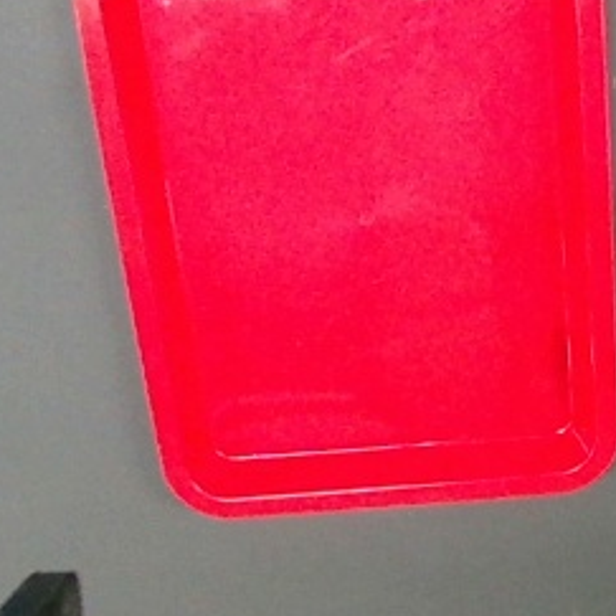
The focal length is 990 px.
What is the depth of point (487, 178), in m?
0.547
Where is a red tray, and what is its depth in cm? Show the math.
Pixel: (353, 97)
Edges: (117, 229), (609, 182)
Apparent size = √((609 − 117)² + (229 − 182)²) = 494 px
Real size ≈ 26.7 cm
Depth = focal length × real size / apparent size = 990 × 26.7 / 494 = 53.5 cm
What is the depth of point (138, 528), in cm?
61.3
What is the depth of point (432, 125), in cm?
53.9
